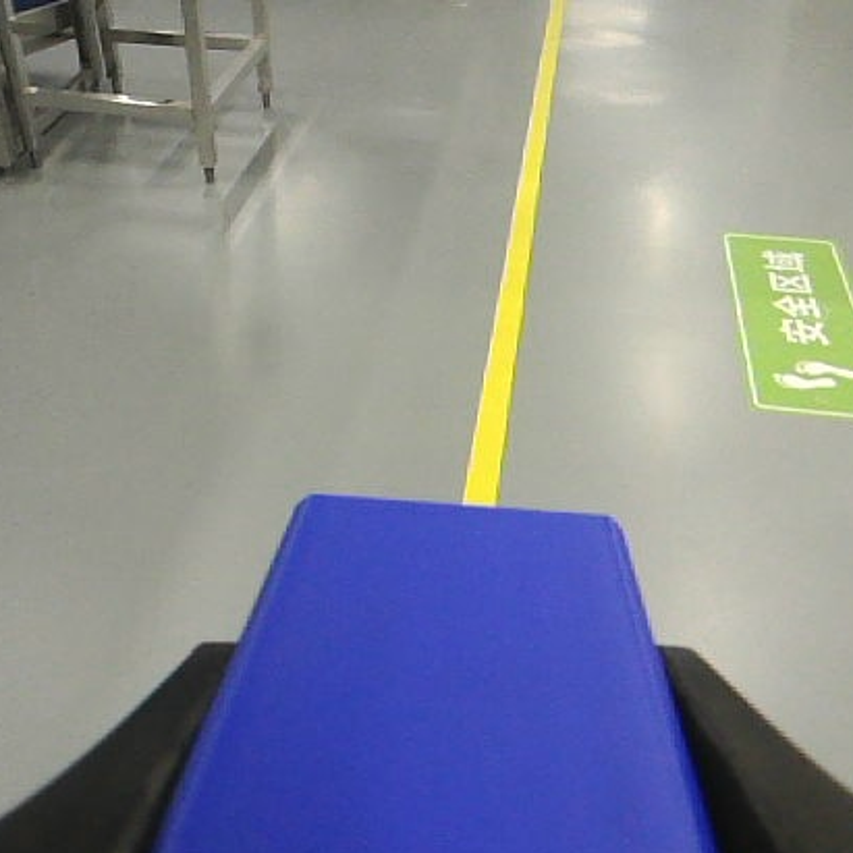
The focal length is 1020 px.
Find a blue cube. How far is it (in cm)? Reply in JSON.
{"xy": [438, 798], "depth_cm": 8.7}
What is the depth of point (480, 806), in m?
0.086
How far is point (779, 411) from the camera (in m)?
1.939
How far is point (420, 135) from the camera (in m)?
2.955
